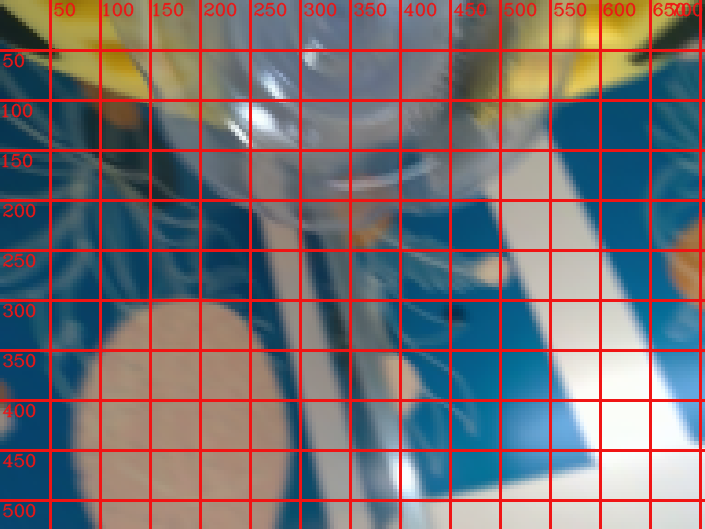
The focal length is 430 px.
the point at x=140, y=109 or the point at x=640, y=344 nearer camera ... the point at x=140, y=109
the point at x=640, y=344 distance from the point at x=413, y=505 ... 40.6 centimeters
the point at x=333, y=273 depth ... 75.3 centimeters
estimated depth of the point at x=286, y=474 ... 43.1 centimeters
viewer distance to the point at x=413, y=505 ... 65.4 centimeters
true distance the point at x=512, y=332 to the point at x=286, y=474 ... 40.5 centimeters
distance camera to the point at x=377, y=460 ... 64.3 centimeters
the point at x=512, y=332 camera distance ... 66.7 centimeters
